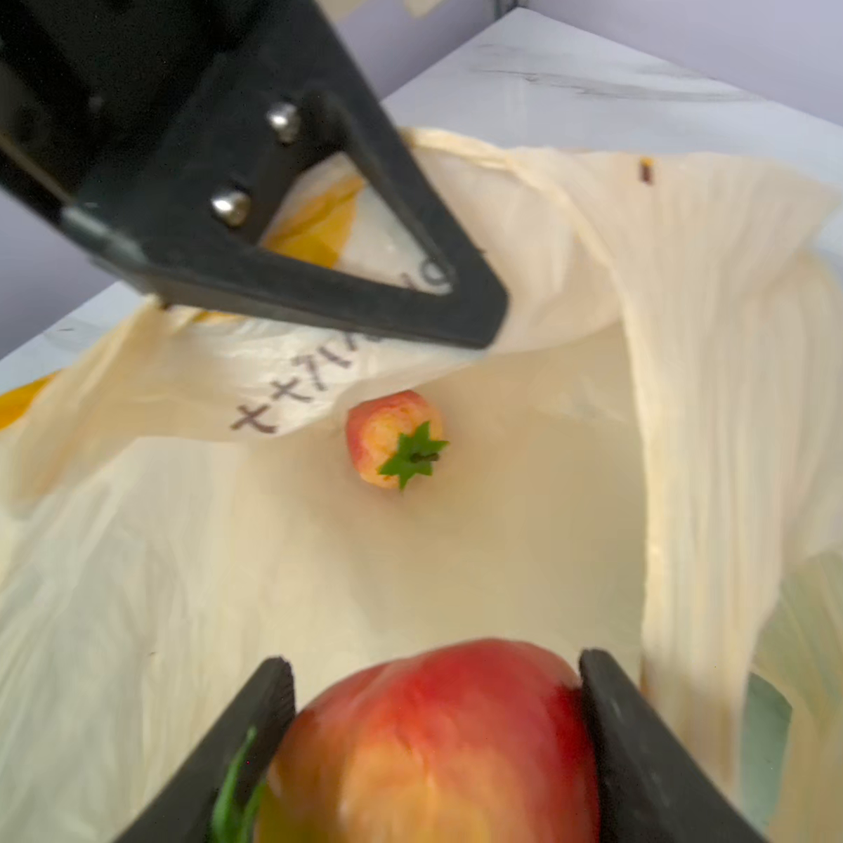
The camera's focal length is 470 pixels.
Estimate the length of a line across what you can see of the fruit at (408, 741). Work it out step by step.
True span ≈ 4.5 cm
Opposite edges: (284, 741), (589, 741)
Span in pixels = 589 - 284 = 305 px
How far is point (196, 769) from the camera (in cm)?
6.0
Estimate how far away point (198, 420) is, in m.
0.120
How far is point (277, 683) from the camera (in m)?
0.077
